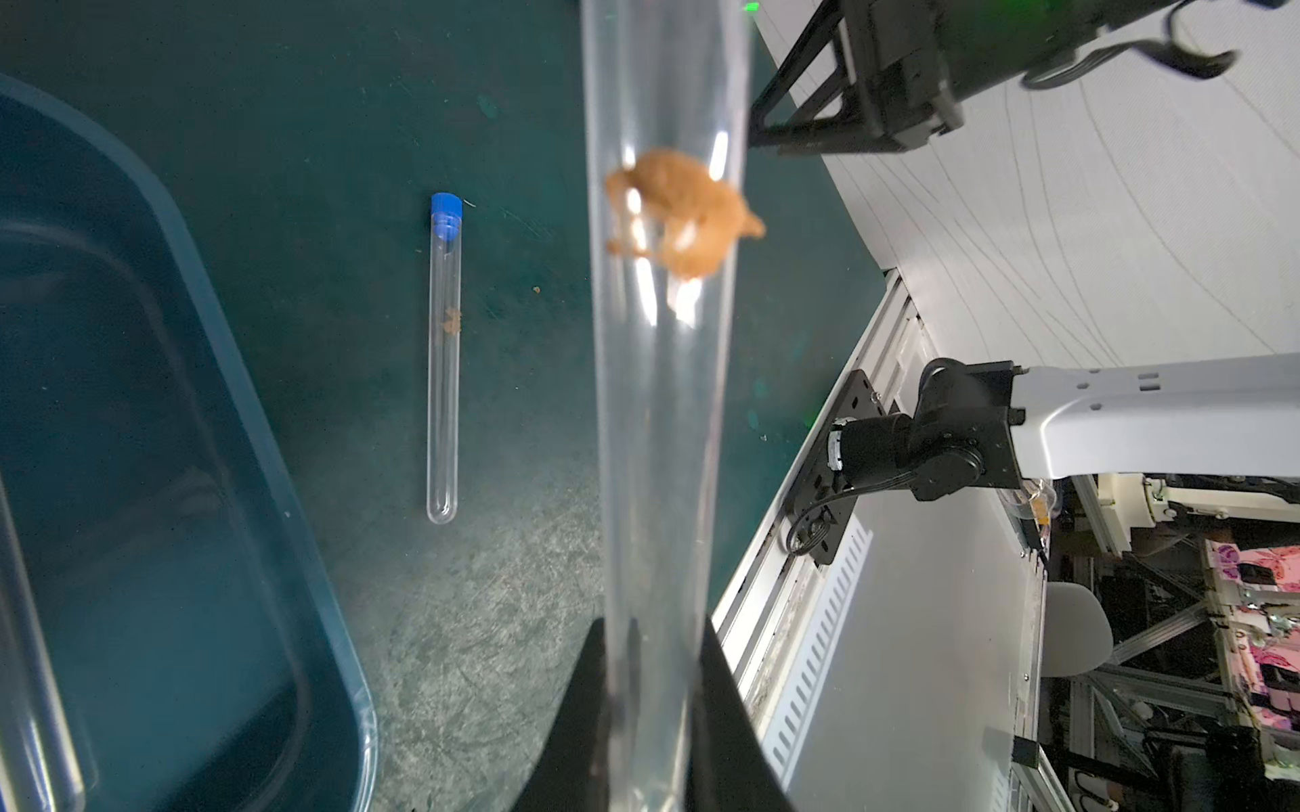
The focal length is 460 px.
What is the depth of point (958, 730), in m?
0.489
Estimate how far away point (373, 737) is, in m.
0.140
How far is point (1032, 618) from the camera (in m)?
0.689
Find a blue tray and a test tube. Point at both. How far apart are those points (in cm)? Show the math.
Blue tray: at (219, 708), depth ≈ 16.5 cm
Test tube: at (444, 235), depth ≈ 24.2 cm
Offset in the image plane ≈ 19.2 cm
Depth offset = 24.2 − 16.5 = 7.7 cm
Distance = √(offset in the image plane² + depth offset²) = √(19.2² + 7.7²) = 20.7 cm
